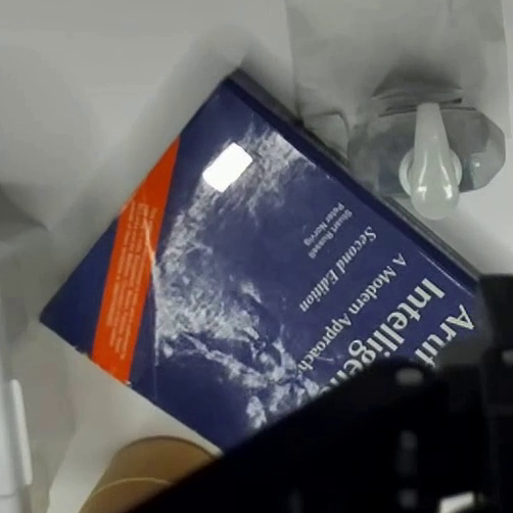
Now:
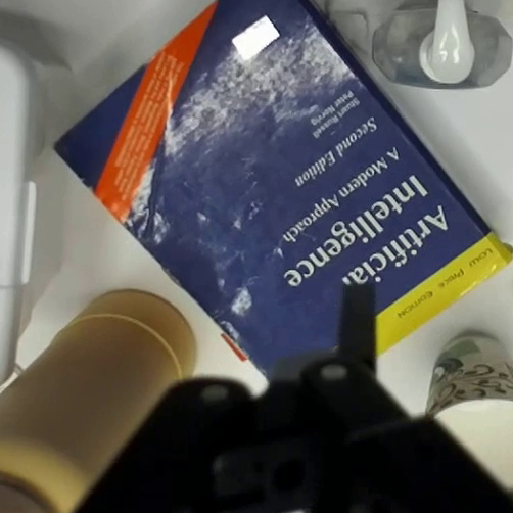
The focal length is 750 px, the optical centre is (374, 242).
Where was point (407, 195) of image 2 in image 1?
[423, 300]
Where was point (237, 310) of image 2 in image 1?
hidden
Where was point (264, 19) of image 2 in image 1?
[232, 147]
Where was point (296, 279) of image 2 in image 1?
hidden
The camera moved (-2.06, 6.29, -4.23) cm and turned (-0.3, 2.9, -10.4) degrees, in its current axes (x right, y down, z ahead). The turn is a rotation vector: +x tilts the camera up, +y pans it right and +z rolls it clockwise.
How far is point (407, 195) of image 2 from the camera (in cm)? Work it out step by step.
Same point in image 1: (423, 300)
Lens distortion: small
With the camera's turn undone = (423, 300) rotated by (0.3, -2.9, 10.4) degrees = (374, 300)
Parallax in y = 300 − 195 = 105 px
Pixels from centre = 300 − 242 = 58 px
Depth = (focal length × move down − pixels from centre × move ahead) ÷ parallax = (750 × 6.29 − 58 × (-4.23)) ÷ 105 = (4717.5 − (-245.34)) ÷ 105 = 4962.84 ÷ 105 = 47.3 cm
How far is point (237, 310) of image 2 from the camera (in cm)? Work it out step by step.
Same point in image 1: hidden, so can't triangulate
Estimated depth ≈ 48.8 cm
